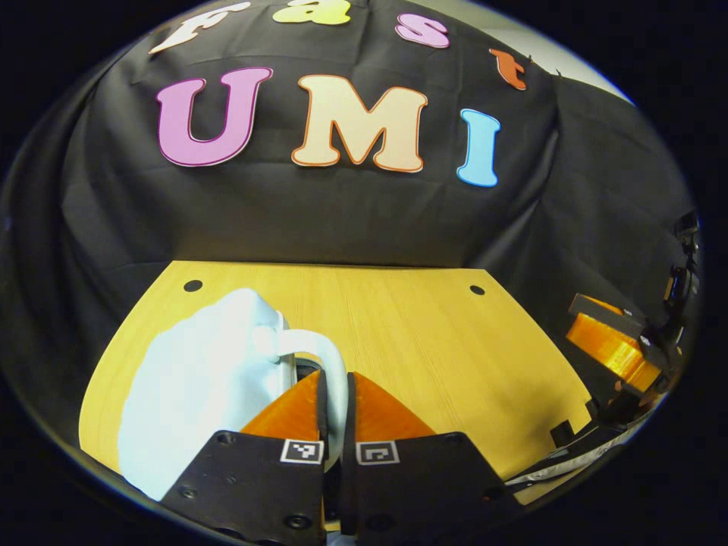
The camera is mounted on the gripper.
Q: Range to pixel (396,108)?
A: Approximately 45.8 centimetres
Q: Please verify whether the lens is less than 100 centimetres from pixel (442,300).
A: Yes
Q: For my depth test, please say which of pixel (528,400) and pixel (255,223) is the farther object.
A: Pixel (255,223)
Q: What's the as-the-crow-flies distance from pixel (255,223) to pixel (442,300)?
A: Approximately 55.2 centimetres
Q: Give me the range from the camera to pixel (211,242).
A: Approximately 57.7 centimetres
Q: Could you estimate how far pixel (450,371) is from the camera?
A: Approximately 42.9 centimetres
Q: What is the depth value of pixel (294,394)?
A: Approximately 10.3 centimetres
